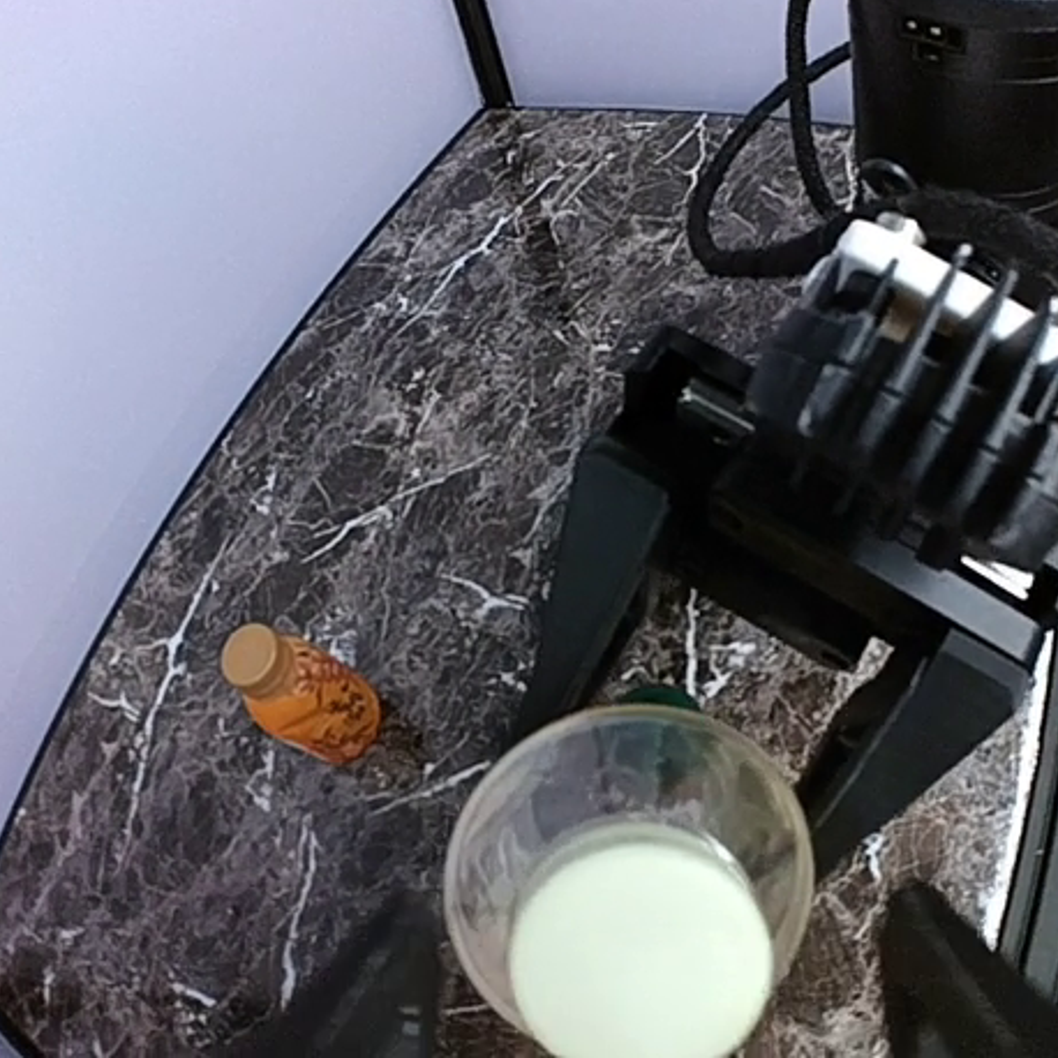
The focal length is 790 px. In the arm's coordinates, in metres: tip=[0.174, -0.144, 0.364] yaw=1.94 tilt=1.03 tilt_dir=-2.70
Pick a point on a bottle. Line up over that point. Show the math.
Bottle: pixel (306, 698)
Going straight down, the gripper lands at: (747, 969)
Offset right in the image ≈ -0.240 m
Offset up in the image ≈ 0.142 m
Image right, in the arm's axes = (cos(yaw), sin(yaw)) = (cos(1.94), sin(1.94)) = (-0.361, 0.933)
Image up, in the arm's axes = (-sin(yaw), cos(yaw)) = (-0.933, -0.361)
Move = offset right × image right + offset up × image up = -0.240 × (-0.361, 0.933) + 0.142 × (-0.933, -0.361) = (-0.046, -0.275) m
Target = tip + move = (0.174, -0.144) + (-0.046, -0.275) = (0.128, -0.419) m
Distance to move = √((-0.046)² + (-0.275)²) = 0.279 m
Lined up to begin with (within 0.02 m)? 0.279 ≥ 0.02, so no
